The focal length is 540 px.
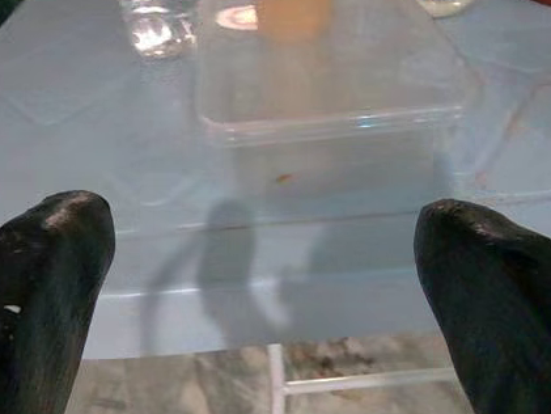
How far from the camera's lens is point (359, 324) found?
211mm

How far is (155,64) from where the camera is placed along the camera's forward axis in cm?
34.3

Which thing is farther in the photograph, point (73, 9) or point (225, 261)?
point (73, 9)

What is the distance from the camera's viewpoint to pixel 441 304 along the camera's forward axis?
95 millimetres

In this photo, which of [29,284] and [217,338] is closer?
[29,284]

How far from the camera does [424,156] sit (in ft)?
0.726

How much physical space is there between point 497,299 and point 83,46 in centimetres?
37.9

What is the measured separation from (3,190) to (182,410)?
0.736 m

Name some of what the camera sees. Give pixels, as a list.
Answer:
- clear container (329, 47)

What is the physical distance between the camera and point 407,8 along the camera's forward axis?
10.60 inches

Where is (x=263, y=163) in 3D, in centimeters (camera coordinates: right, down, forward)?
(-0.5, -1.8, 22.0)

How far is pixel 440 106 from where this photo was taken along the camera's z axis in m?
0.197

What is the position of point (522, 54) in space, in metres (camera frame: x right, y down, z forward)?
(0.144, -0.089, 0.317)

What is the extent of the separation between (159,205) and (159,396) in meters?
0.772

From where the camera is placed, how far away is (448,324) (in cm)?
9.3

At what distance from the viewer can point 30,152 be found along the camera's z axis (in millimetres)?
278

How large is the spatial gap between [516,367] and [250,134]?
0.455ft

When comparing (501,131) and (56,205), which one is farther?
(501,131)
